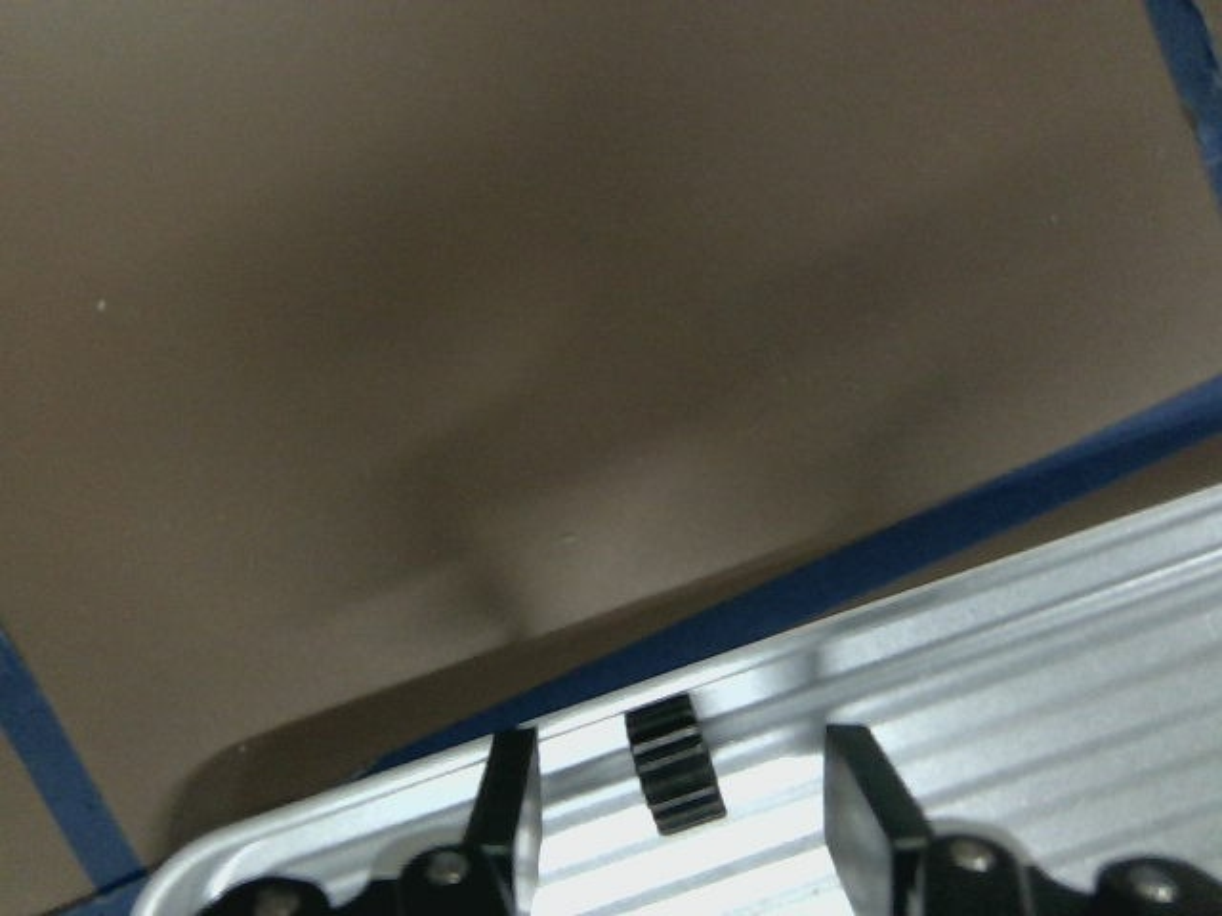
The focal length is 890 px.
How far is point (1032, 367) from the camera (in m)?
0.163
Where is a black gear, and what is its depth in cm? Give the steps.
Position in the image: (674, 789)
Edge pixels: (653, 705), (694, 824)
Size in the image = √((694 - 653)² + (824 - 705)²) = 126 px
Physical size ≈ 2.1 cm
Depth = focal length × physical size / size in the image = 890 × 2.1 / 126 = 14.8 cm
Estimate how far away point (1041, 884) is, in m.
0.114
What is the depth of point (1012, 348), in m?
0.162
